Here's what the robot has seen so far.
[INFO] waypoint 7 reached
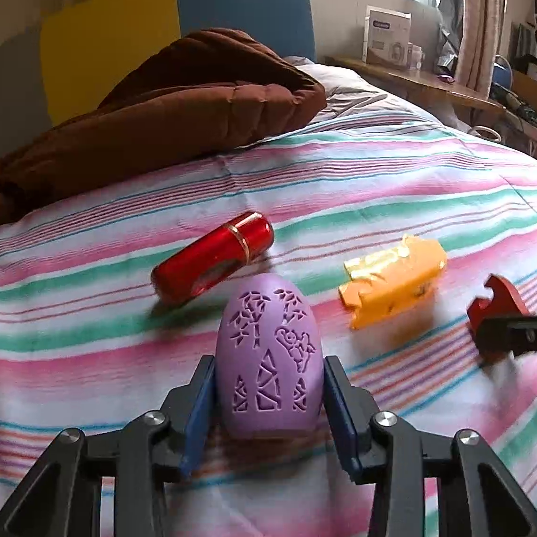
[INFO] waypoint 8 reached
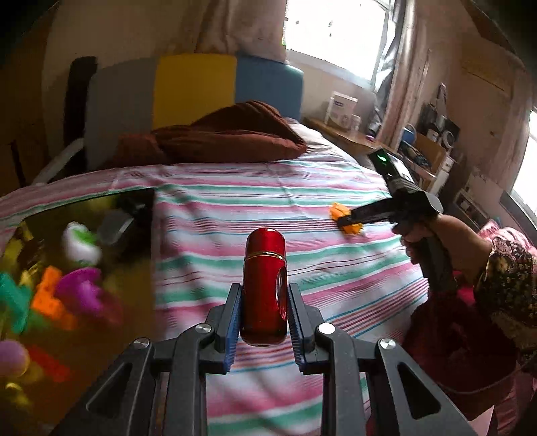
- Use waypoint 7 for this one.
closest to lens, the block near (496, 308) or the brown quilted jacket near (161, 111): The block
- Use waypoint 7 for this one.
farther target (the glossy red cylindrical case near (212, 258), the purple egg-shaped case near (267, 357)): The glossy red cylindrical case
